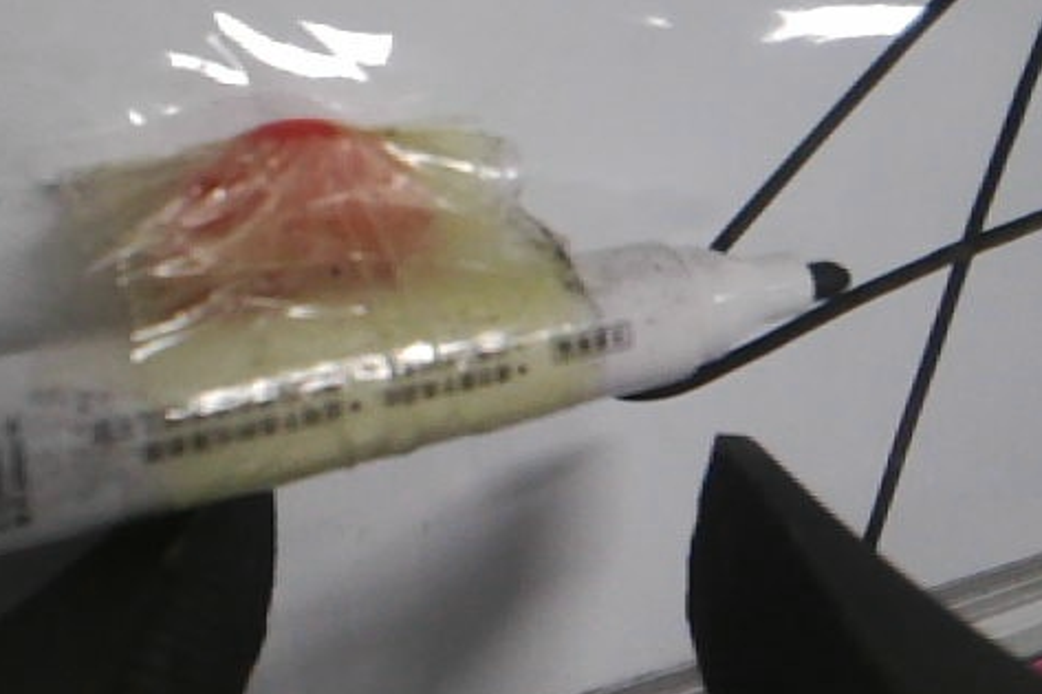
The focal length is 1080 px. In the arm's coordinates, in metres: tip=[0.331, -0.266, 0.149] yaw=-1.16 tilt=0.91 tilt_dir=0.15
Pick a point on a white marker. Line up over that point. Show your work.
White marker: at (331, 377)
Going straight down, the gripper lands at: (421, 545)
Offset right in the picture ~ -0.021 m
Offset up in the picture ~ 0.004 m
Picture right, in the arm's axes = (cos(yaw), sin(yaw)) = (cos(-1.16), sin(-1.16)) = (0.399, -0.917)
Picture up, in the arm's axes = (-sin(yaw), cos(yaw)) = (0.917, 0.399)
Move = offset right * picture right + offset up * picture up = -0.021 * (0.399, -0.917) + 0.004 * (0.917, 0.399) = (-0.005, 0.021) m
New position = tip + move = (0.331, -0.266) + (-0.005, 0.021) = (0.326, -0.245) m
Length of the move = sqrt((-0.005)**2 + 0.021**2) = 0.022 m
Already lined up (within 0.02 m)? 0.022 >= 0.02, so no
